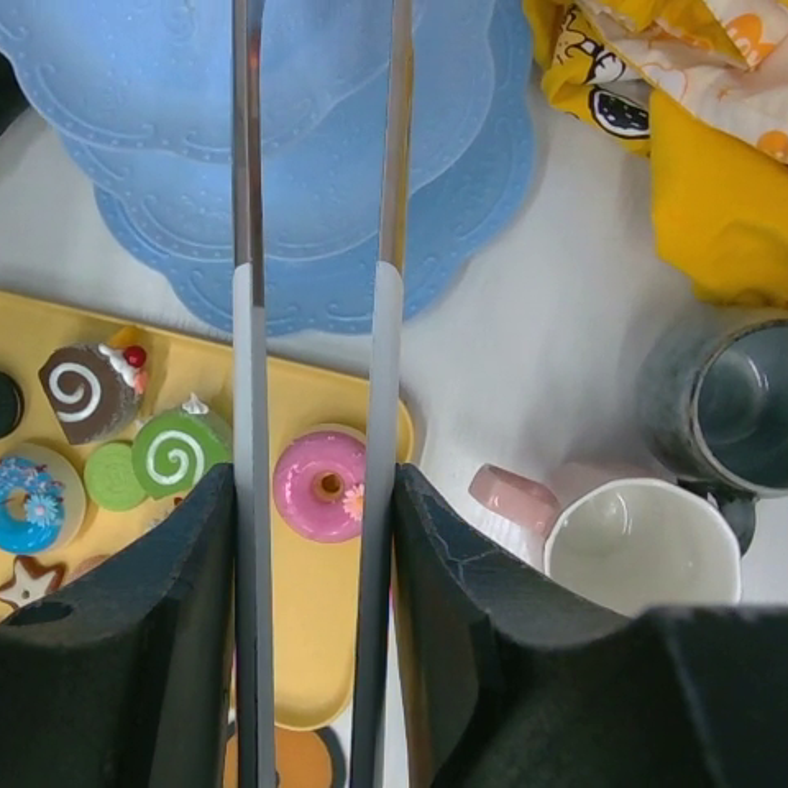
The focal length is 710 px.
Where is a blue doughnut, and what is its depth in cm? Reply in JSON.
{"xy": [23, 475], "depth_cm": 42.7}
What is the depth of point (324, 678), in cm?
44.1
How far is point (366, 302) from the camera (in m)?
0.414
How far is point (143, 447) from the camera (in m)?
0.415
